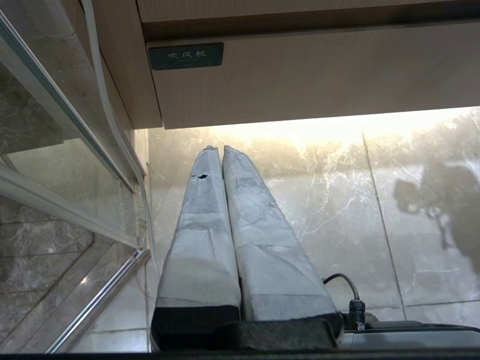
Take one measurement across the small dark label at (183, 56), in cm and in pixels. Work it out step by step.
Real size ≈ 10.2 cm
Opposite edges: (149, 59), (223, 53)
Size in pixels = √((223 - 149)² + (59 - 53)²) = 74 px
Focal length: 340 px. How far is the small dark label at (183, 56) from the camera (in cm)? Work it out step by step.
Distance from the camera = focal length · real size / size in pixels = 340 · 10.2 / 74 = 46.9 cm
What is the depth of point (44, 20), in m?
0.301
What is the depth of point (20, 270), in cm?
82.2
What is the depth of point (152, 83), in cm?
53.4
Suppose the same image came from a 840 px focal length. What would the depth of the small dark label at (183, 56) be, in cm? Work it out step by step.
Distance from the camera = focal length · real size / size in pixels = 840 · 10.2 / 74 = 115.8 cm
